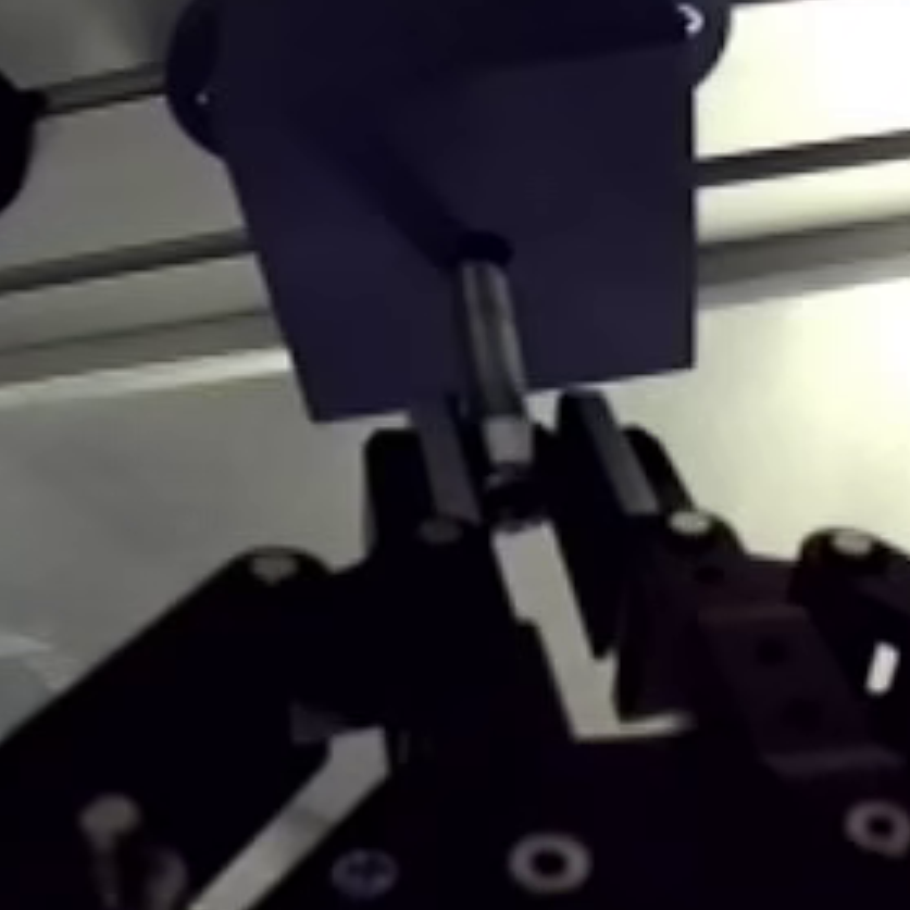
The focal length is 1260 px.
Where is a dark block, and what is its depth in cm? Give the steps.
Location: (451, 86)
Edges: (230, 172), (688, 100)
Apparent span = sqrt((688 - 230)^2 + (172 - 100)^2) = 464 px
Real span: about 7.3 cm
Distance from the camera = focal length * real span / apparent span = 1260 * 7.3 / 464 = 19.8 cm
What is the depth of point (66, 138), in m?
0.279
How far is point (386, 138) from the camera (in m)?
0.192
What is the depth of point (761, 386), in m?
0.320
